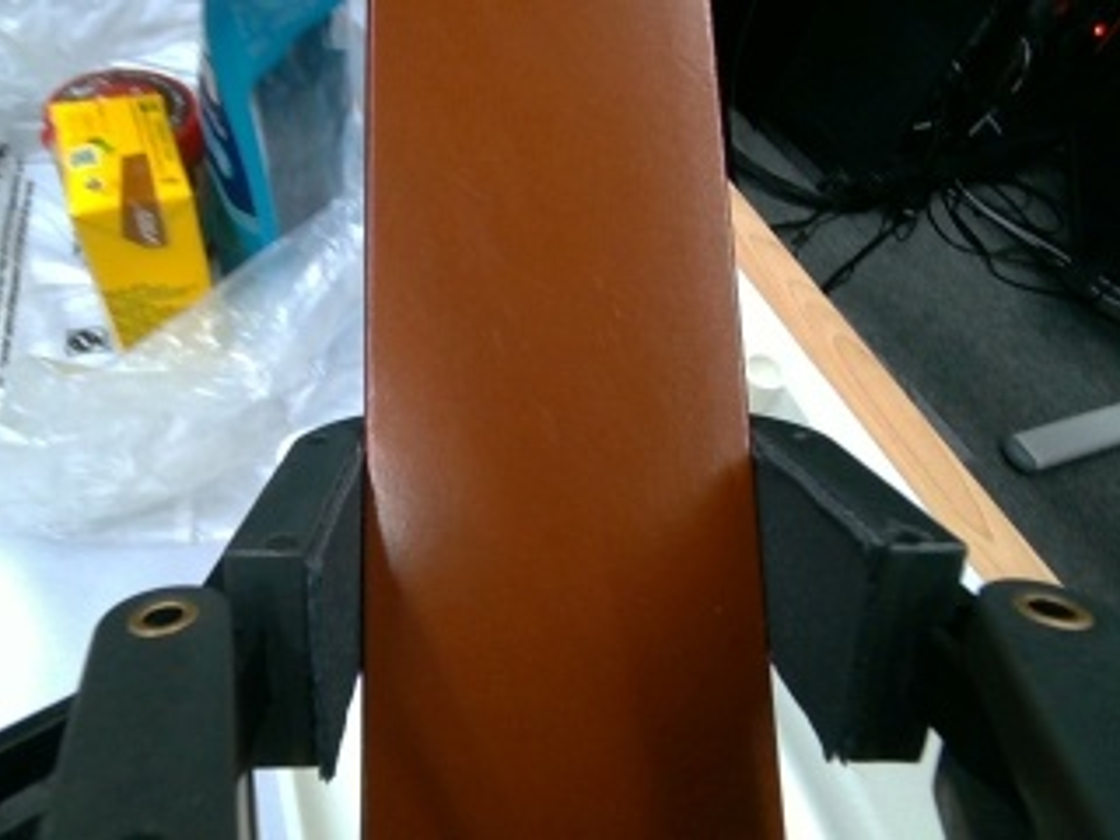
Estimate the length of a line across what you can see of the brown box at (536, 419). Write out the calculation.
Physical span ≈ 4.4 cm
Edge pixels: (369, 419), (747, 419)
Span in the image = 747 − 369 = 378 px
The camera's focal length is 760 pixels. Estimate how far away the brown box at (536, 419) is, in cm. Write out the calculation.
Distance = focal length × physical span / span in the image = 760 × 4.4 / 378 = 8.8 cm
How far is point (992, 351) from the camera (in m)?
1.428
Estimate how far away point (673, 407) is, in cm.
8.9
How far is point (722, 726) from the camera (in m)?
0.083
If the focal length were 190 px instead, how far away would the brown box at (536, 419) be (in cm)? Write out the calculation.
Distance = focal length × physical span / span in the image = 190 × 4.4 / 378 = 2.2 cm
